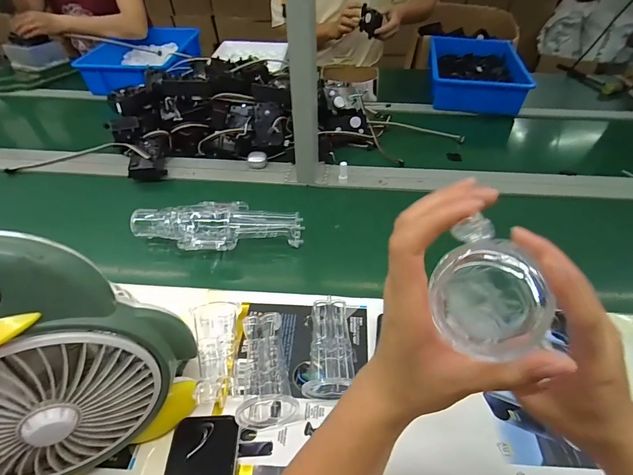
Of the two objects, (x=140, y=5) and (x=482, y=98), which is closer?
(x=482, y=98)

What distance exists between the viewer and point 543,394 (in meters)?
0.230

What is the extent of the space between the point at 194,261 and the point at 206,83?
42.9cm

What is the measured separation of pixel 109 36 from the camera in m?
1.260

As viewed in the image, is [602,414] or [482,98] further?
[482,98]

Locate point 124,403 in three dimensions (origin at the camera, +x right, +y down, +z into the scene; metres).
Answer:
(-0.196, 0.170, 0.368)

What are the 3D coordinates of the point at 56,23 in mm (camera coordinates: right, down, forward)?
(-825, -681, 1179)

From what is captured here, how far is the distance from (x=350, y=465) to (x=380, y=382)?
0.243 ft

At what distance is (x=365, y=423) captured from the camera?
0.231 metres

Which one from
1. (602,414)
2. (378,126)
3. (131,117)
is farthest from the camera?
(378,126)

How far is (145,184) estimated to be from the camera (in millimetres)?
816

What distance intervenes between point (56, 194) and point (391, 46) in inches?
54.56

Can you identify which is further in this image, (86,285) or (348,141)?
(348,141)

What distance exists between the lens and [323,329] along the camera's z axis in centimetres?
49.4

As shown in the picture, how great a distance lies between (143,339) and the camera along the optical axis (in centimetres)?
35.7

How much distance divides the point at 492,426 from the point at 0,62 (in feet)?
5.127

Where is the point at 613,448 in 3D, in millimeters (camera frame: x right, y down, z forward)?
(203, 145, 232)

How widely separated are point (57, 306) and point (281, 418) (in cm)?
27.2

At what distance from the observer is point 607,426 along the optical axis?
219 mm

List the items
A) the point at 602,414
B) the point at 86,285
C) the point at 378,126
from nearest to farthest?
the point at 602,414 → the point at 86,285 → the point at 378,126

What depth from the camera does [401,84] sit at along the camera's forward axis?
1.558 metres

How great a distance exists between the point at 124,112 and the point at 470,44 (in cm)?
121.9

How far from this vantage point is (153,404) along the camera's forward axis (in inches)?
15.41
